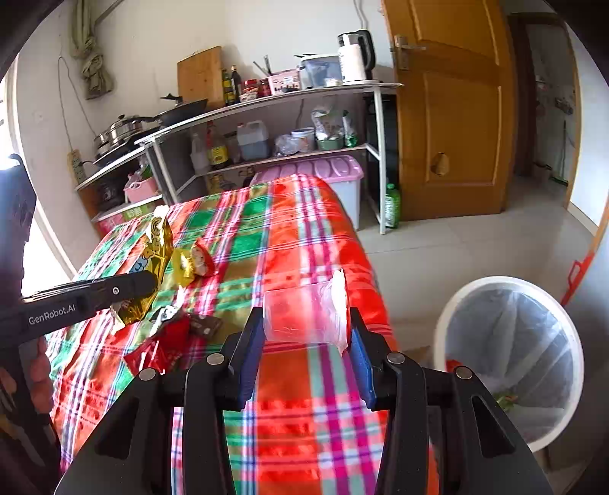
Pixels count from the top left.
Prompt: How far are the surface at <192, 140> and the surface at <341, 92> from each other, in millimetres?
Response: Around 909mm.

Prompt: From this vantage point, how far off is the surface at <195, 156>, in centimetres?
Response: Around 114.2cm.

